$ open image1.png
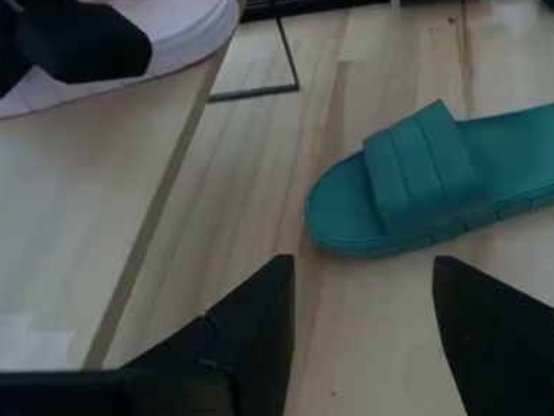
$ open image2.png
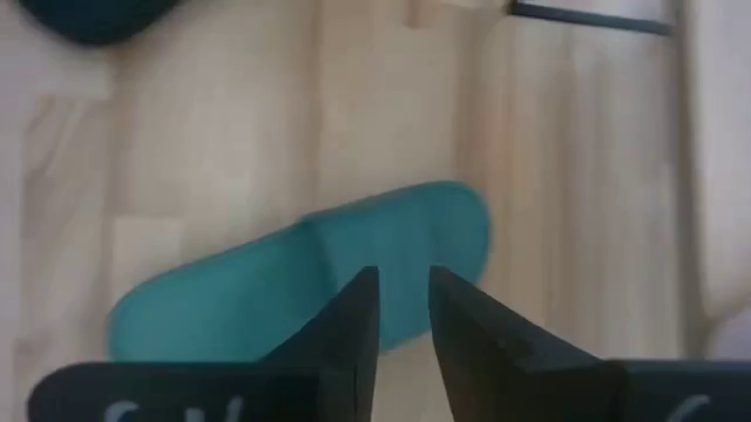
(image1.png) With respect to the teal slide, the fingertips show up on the left side of the frame.
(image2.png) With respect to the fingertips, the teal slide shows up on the left side of the frame.
